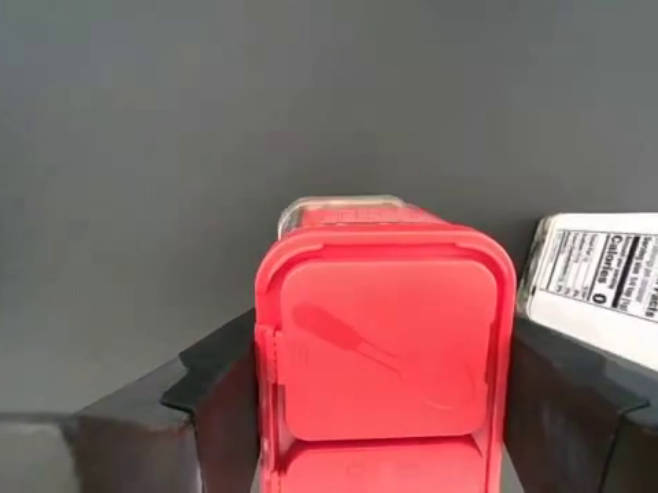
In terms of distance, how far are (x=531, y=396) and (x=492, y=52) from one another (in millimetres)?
138

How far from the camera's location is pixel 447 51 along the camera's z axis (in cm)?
16.6

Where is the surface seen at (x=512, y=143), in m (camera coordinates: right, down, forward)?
(0.071, -0.040, 0.172)

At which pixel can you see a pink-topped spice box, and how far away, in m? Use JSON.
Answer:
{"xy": [381, 359], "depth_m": 0.078}

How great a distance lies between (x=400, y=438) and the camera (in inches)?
3.29

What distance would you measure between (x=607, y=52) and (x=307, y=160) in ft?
0.421

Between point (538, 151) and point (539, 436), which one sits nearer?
point (539, 436)

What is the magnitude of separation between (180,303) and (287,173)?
0.061 metres

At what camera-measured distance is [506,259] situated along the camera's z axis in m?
0.079

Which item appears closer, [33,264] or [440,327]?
[440,327]

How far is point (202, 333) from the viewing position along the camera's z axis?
0.162 m

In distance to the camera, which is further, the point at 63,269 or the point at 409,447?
the point at 63,269

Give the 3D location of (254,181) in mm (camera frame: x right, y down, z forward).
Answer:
(-27, -23, 160)

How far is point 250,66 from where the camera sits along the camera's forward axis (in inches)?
6.20

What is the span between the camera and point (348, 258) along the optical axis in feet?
0.252

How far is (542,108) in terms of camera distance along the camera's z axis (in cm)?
17.3

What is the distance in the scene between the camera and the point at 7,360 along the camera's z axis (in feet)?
0.503
